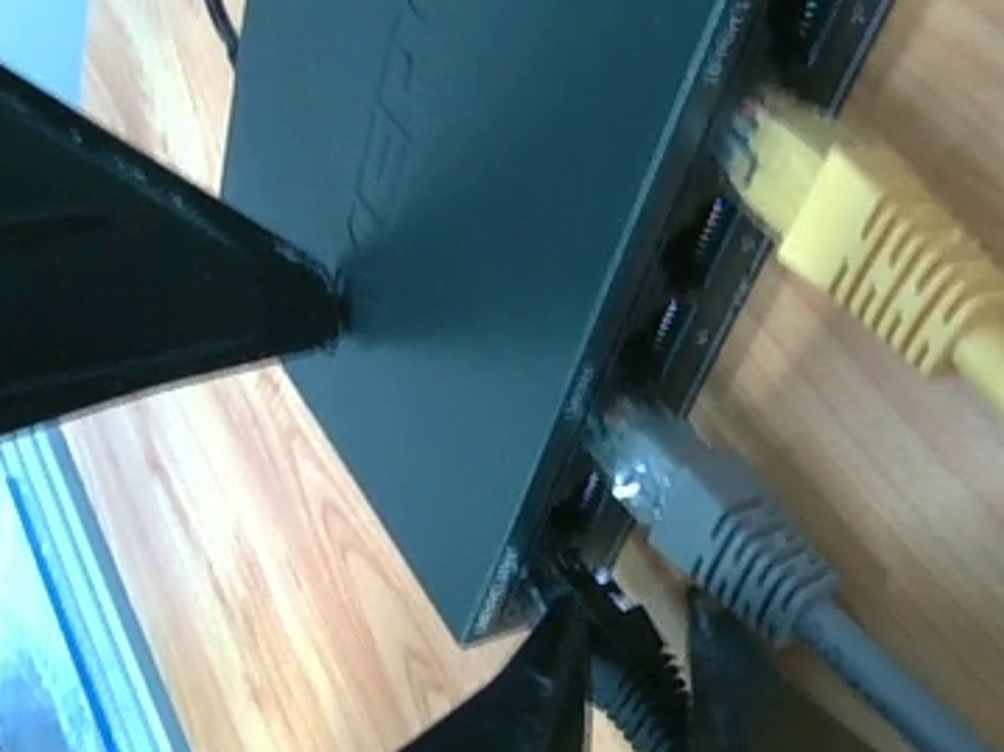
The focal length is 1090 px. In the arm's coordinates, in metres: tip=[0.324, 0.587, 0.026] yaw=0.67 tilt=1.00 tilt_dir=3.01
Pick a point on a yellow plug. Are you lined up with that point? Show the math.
Yellow plug: pixel (865, 230)
Where the gripper would land if lowered vertically: (642, 618)
Error right in the picture ≈ 0.041 m
Error up in the picture ≈ 0.052 m
Picture right, in the arm's axes = (cos(yaw), sin(yaw)) = (cos(0.67), sin(0.67)) = (0.784, 0.621)
Picture up, in the arm's axes = (-sin(yaw), cos(yaw)) = (-0.621, 0.784)
Move = error right × picture right + error up × picture up = 0.041 × (0.784, 0.621) + 0.052 × (-0.621, 0.784) = (0.000, 0.066) m
New position = tip + move = (0.324, 0.587) + (0.000, 0.066) = (0.324, 0.653) m
Distance to move = √(0.000² + 0.066²) = 0.066 m
Lined up (within 0.02 m)? 0.066 ≥ 0.02, so no
